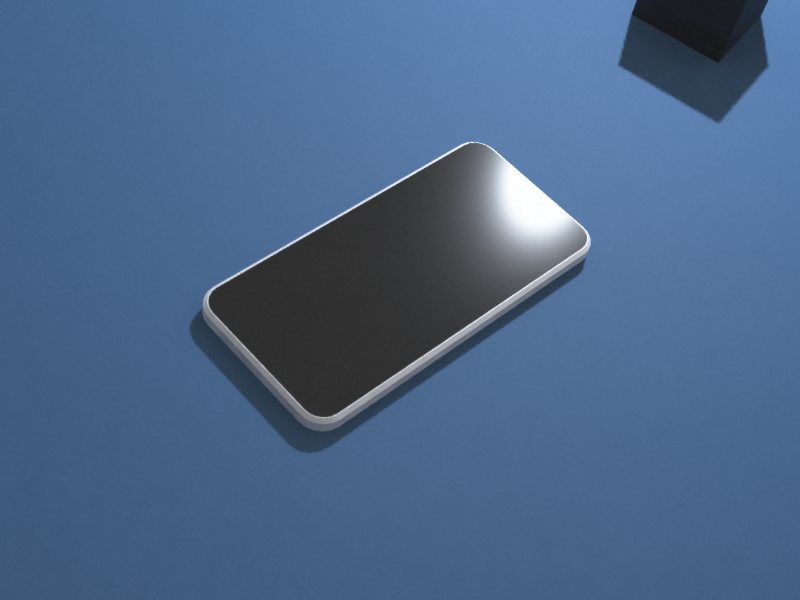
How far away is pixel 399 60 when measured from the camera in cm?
61.4

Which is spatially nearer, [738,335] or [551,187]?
[738,335]

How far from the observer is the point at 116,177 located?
54.4 centimetres

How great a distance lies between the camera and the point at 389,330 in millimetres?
506

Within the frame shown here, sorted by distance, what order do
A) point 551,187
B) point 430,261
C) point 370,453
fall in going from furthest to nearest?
point 551,187
point 430,261
point 370,453

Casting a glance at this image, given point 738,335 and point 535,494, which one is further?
point 738,335

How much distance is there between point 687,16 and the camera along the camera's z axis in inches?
25.28

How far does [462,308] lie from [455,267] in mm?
21

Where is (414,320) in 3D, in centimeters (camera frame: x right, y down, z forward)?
(0.6, 0.8, 51.1)

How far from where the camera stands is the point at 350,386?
0.488 meters

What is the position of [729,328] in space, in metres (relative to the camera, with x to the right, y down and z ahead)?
(0.137, 0.012, 0.544)

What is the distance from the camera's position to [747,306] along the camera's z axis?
1.814ft

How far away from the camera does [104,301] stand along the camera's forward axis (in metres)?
0.504

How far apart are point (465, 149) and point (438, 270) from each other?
0.071 metres

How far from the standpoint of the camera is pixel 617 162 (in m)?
0.594

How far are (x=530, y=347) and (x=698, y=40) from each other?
0.705 feet

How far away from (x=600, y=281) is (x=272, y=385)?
15.1 cm

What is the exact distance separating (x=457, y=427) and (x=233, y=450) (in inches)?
3.33

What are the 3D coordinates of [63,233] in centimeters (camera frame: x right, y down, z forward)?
(-13.4, -2.6, 52.1)

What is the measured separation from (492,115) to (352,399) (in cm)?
17.8

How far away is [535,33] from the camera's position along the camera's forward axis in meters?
0.641

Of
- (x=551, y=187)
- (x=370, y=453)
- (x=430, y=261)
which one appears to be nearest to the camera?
(x=370, y=453)

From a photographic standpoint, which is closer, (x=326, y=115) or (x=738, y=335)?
(x=738, y=335)
